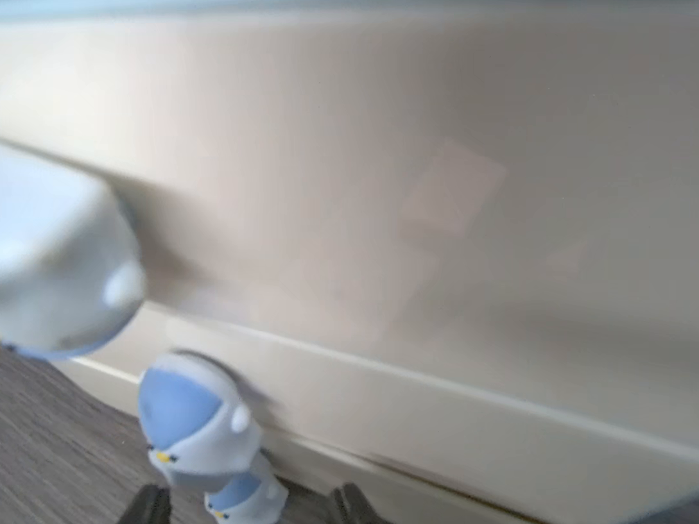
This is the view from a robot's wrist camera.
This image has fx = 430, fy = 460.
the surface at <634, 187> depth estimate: 0.043 m
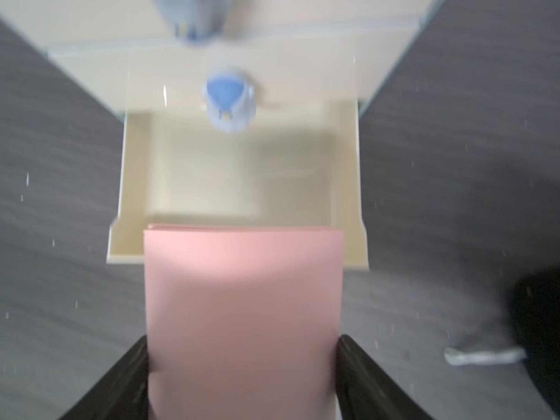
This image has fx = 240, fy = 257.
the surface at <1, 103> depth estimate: 0.209 m
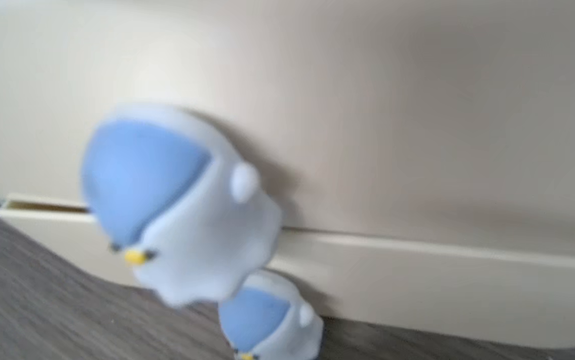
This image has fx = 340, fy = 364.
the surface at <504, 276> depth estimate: 0.069 m
